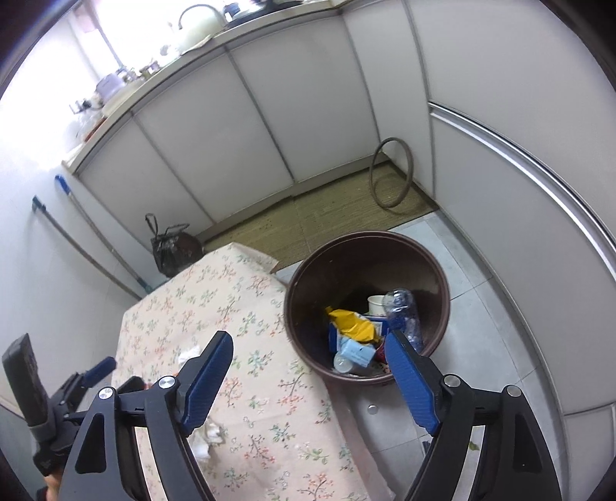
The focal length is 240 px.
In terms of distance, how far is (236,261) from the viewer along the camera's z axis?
1.733 feet

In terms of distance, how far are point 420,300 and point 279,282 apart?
0.282 meters

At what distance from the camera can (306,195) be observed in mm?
1011

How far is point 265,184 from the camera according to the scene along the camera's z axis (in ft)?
3.005

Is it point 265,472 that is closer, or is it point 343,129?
point 265,472

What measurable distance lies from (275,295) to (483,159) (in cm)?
49.8

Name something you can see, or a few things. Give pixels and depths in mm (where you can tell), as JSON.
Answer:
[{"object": "clear bottle", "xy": [402, 312]}, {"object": "blue pack", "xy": [354, 353], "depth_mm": 359}, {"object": "paper cup", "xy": [376, 305]}, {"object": "yellow wrapper", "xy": [350, 324], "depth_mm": 423}, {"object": "woven mat", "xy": [327, 208], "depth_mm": 914}, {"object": "brown bin", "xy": [366, 235], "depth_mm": 407}]

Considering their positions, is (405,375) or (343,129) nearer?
(405,375)

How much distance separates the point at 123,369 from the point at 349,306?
0.639 meters

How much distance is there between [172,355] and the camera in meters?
0.437

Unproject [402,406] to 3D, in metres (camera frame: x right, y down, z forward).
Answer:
(0.215, 0.314, 0.452)

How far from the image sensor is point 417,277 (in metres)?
0.389

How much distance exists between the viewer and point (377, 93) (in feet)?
2.073

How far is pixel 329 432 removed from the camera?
269 mm

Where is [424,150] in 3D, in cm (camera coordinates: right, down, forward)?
(33.0, -34.3, 56.1)

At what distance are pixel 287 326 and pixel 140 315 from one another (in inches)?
19.28

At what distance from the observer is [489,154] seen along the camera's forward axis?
0.317 metres

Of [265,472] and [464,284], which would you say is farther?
[464,284]
